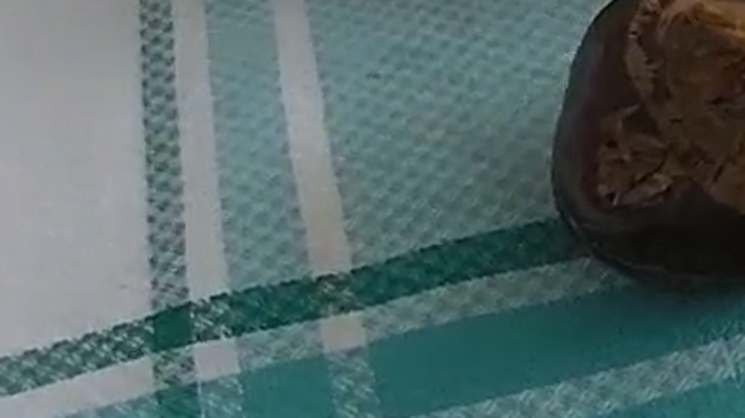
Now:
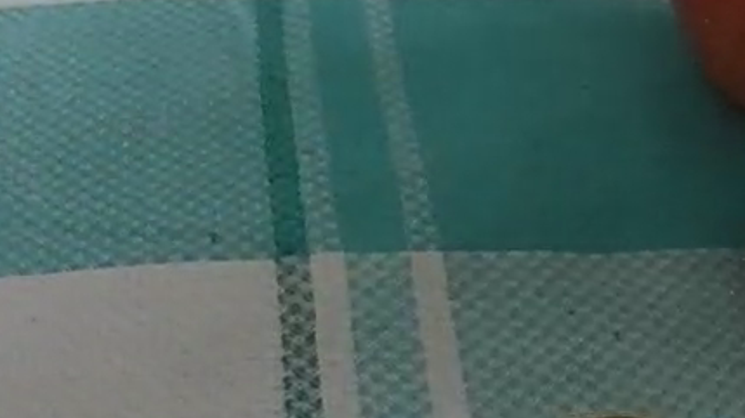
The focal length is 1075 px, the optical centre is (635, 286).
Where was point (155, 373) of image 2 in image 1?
[31, 53]
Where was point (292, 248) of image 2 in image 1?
out of view
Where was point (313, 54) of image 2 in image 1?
out of view
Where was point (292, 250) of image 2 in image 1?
out of view
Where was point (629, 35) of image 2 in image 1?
out of view
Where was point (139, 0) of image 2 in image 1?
out of view
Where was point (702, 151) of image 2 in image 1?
out of view
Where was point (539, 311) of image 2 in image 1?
out of view
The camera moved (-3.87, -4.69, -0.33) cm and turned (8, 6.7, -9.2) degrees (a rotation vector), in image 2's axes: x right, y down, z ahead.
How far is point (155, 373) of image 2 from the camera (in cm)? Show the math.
Match in image 1: (31, 53)
Lens distortion: too large to triangulate
Estimated depth ~ 14.8 cm
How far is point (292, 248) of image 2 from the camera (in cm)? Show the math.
Match in image 1: out of view, so can't triangulate
Estimated depth ~ 16.8 cm
